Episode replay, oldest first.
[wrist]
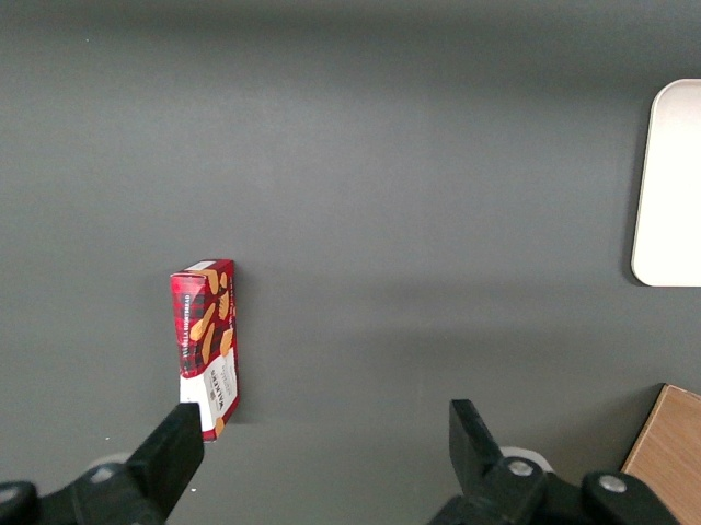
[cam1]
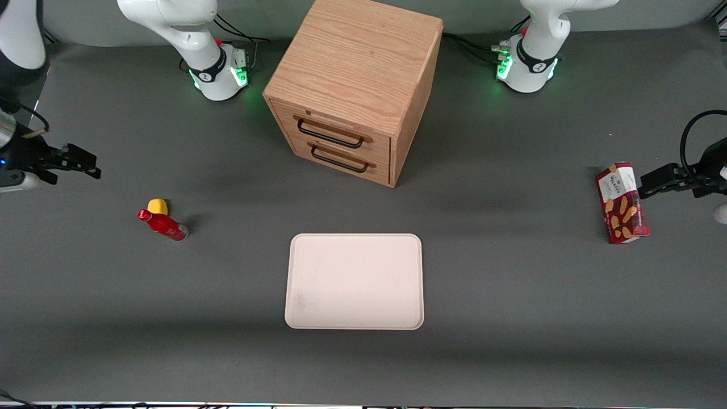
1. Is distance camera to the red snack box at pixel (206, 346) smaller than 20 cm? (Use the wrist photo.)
No.
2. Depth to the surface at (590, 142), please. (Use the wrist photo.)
52.6 cm.
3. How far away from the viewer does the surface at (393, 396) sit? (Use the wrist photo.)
57.8 cm.
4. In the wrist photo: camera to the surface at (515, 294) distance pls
55.6 cm.
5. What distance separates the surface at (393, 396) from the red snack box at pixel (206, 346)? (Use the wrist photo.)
25.8 cm.
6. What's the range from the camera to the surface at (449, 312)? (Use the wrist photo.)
55.9 cm.
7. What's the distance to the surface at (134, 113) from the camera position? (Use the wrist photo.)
51.4 cm.
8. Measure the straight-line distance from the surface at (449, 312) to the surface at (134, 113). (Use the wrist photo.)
46.7 cm.
